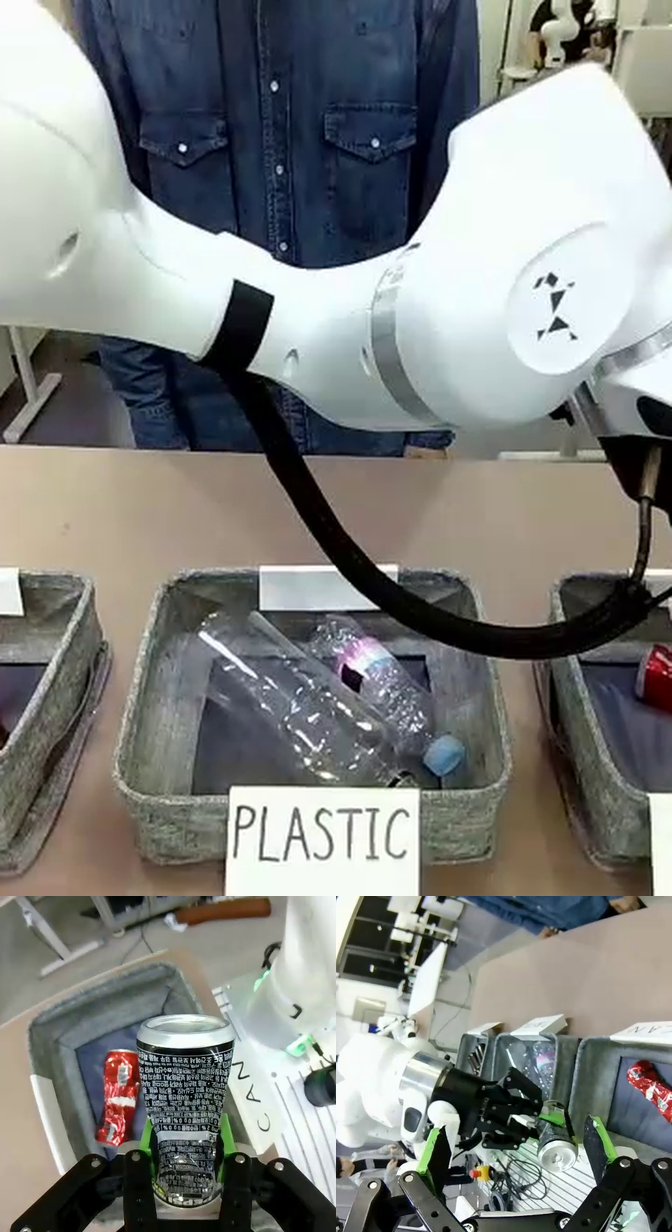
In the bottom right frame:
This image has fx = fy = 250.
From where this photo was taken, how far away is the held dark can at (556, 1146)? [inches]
~11.8in
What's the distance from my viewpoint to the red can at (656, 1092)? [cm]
~38.6cm
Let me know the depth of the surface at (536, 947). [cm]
~82.3cm
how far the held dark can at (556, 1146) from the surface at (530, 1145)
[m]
~0.671m
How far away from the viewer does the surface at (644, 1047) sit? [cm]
~43.9cm
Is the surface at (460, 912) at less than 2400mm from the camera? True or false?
false
